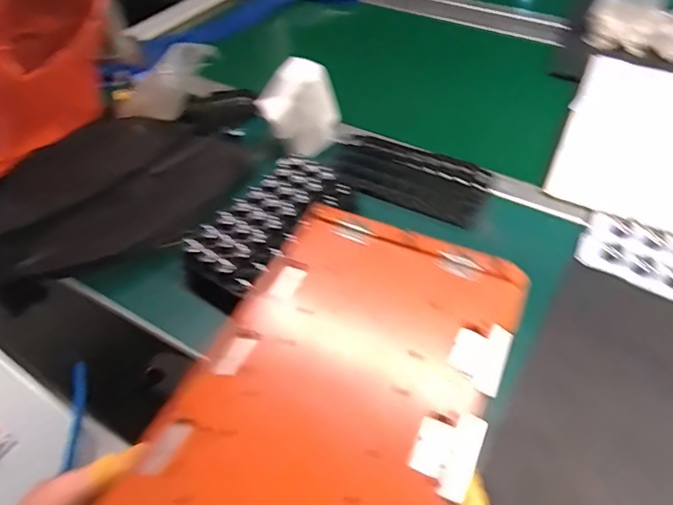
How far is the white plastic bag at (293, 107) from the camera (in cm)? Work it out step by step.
Endpoints: (298, 57), (298, 155)
True span ≈ 13.4 cm
Apparent span = 155 - 57 = 98 px
Focal length ≈ 500 px
Distance from the camera = focal length · true span / apparent span = 500 · 13.4 / 98 = 68.4 cm
